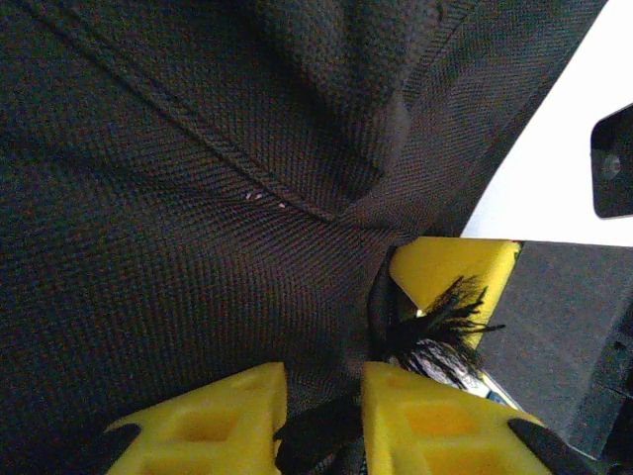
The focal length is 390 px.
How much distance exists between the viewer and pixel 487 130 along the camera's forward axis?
131 millimetres

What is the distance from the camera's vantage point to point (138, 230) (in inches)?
2.39

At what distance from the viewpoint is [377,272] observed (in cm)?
12.3

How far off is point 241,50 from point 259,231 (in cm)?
3.2

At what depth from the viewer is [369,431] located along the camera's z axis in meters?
0.078

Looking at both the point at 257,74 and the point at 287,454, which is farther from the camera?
the point at 287,454

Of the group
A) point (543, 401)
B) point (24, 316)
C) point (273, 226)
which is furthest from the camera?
point (543, 401)

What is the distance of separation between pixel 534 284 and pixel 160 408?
97 mm

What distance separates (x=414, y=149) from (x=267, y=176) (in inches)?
2.03

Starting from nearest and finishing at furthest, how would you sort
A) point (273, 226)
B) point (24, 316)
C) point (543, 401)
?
1. point (24, 316)
2. point (273, 226)
3. point (543, 401)

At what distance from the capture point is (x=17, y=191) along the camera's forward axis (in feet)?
0.169

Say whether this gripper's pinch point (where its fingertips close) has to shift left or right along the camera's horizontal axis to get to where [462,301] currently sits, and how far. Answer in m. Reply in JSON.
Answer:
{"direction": "right", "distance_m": 0.040}

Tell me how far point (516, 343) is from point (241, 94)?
3.70 inches

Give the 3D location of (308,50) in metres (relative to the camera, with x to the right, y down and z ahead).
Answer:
(-0.001, -0.030, 0.062)

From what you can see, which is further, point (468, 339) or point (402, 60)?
point (468, 339)

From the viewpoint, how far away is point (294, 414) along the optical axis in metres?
0.101

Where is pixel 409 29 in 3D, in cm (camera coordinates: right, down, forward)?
(1.6, -3.5, 6.5)

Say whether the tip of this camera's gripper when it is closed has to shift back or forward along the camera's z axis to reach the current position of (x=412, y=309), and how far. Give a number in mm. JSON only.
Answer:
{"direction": "forward", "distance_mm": 40}

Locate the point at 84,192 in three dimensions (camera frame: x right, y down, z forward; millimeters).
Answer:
(-34, -6, 56)

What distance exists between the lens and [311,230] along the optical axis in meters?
0.087

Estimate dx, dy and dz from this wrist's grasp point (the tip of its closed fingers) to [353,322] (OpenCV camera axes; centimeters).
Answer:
(0.9, -1.1, 1.7)

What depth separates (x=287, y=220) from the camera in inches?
3.24

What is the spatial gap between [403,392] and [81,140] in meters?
0.069

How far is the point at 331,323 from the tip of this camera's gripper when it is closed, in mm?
14

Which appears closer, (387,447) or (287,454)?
(387,447)

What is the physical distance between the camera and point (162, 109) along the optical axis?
0.061 m
